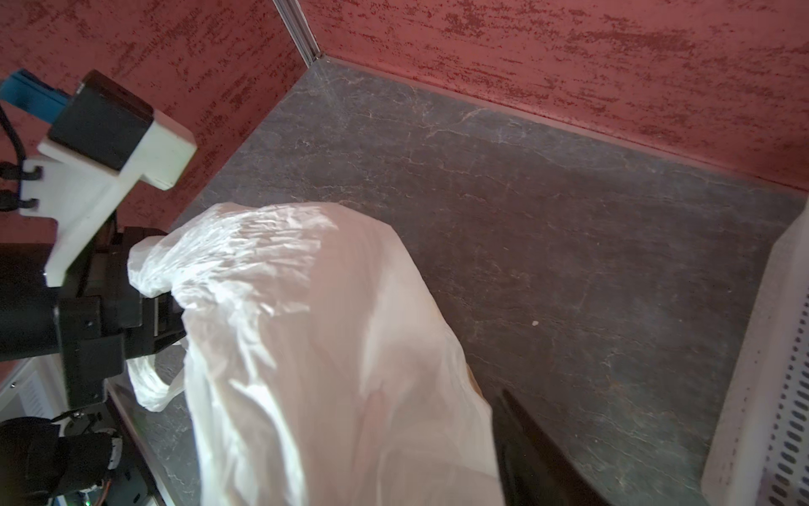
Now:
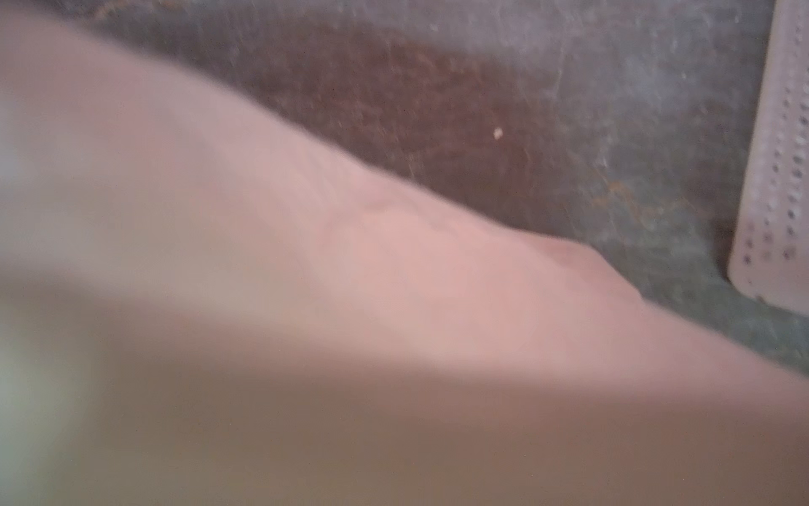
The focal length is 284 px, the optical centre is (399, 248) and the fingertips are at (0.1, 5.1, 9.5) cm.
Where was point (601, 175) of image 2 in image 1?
[605, 372]
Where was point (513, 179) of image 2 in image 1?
[540, 356]
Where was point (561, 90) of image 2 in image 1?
[583, 306]
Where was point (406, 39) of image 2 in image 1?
[487, 251]
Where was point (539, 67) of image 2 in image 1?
[570, 288]
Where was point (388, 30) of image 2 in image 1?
[478, 244]
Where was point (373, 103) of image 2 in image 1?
[461, 284]
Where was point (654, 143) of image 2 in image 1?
[651, 362]
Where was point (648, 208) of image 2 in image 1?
[640, 409]
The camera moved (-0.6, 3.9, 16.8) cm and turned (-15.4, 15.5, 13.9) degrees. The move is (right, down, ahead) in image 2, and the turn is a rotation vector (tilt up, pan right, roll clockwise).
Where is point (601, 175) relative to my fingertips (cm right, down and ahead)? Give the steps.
Match in image 1: (605, 372)
Lens distortion: small
Corrected for the turn = (605, 372) rotated by (15.4, -15.5, -13.9) degrees = (509, 245)
Shift in x = 509 - 601 = -92 px
Pixels from centre = 509 - 399 = 110 px
Depth = (focal length * move right - pixels from centre * move ahead) / shift = (284 * (-0.6) - 110 * 16.8) / (-92) = (-170.4 - 1848) / (-92) = -2018.4 / (-92) = 21.9 cm
Right of the camera: about 15.6 cm
Down from the camera: about -5.3 cm
From the fingertips = (right, down, depth) - fingertips = (15.6, -5.3, 21.9) - (0.1, 5.1, 9.5) = (15.5, -10.4, 12.4) cm
Would closing now pinch that exact spot? no
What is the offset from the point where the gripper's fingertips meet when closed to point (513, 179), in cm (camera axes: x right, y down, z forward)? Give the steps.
Match in image 1: (540, 356)
Lens distortion: small, but non-square pixels can throw off triangulation
Depth: about 21.8 cm
Right of the camera: about 8.8 cm
Down from the camera: about -4.9 cm
From the fingertips = (right, down, depth) - fingertips = (8.8, -4.9, 21.8) - (0.1, 5.1, 9.5) = (8.7, -10.0, 12.3) cm
Would closing now pinch that exact spot? no
